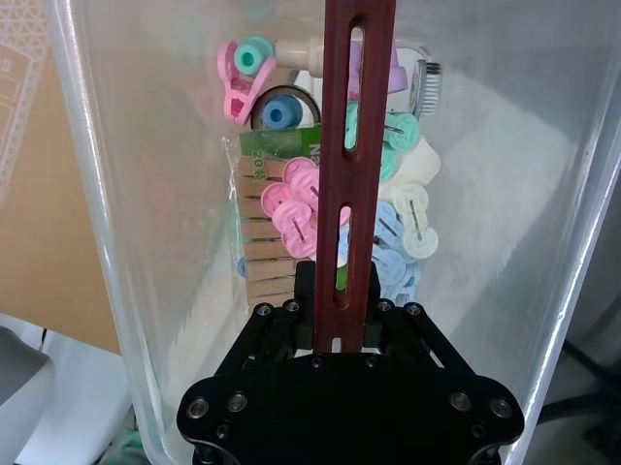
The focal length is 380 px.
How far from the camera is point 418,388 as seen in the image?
113mm

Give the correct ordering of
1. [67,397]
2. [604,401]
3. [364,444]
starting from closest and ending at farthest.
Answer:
[364,444]
[67,397]
[604,401]

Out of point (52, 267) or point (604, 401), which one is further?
point (604, 401)

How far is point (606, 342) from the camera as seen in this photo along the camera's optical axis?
4.082ft

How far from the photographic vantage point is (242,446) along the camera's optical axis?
9.9 cm

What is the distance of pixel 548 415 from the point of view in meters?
1.167

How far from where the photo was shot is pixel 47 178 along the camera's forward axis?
41.3cm

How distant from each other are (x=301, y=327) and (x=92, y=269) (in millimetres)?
401

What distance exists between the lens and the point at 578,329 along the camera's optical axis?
1238mm

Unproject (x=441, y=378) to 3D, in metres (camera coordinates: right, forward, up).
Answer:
(0.041, 0.116, -0.045)

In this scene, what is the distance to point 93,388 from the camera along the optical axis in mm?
777

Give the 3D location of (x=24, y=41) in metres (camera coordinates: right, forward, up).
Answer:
(-0.262, 0.348, 0.177)

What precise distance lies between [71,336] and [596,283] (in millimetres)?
1393

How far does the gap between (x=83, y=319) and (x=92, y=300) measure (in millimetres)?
30

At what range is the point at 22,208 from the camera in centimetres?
42.3

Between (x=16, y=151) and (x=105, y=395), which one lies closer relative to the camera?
(x=16, y=151)

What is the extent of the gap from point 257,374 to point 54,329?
478 millimetres

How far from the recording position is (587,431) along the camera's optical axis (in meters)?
1.271

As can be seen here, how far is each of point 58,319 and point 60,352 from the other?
24.1cm

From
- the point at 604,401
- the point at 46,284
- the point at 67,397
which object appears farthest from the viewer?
the point at 604,401

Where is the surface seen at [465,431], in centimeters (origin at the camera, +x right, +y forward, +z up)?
(4.2, 10.1, -5.3)

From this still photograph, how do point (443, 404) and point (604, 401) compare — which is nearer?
point (443, 404)

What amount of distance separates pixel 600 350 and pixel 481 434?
1515 mm
